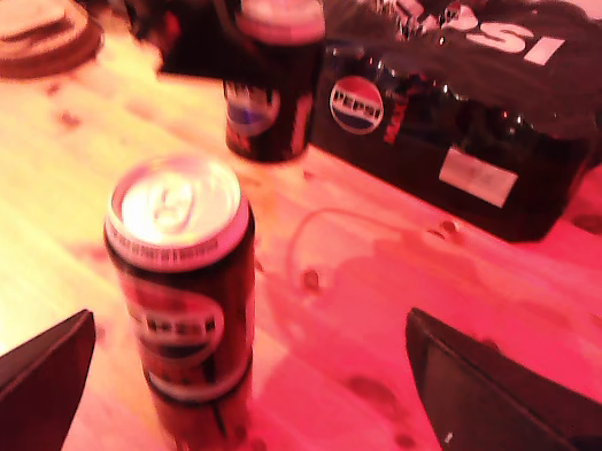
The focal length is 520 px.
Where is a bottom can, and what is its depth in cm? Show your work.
Location: (205, 430)
Opposite edges: (159, 420), (249, 406)
Apparent size = sqrt((249 - 159)^2 + (420 - 406)^2) = 91 px
Physical size ≈ 5.5 cm
Distance = focal length * physical size / apparent size = 520 * 5.5 / 91 = 31.4 cm
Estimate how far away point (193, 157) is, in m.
0.229
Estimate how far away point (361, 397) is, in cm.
39.0
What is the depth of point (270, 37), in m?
0.326
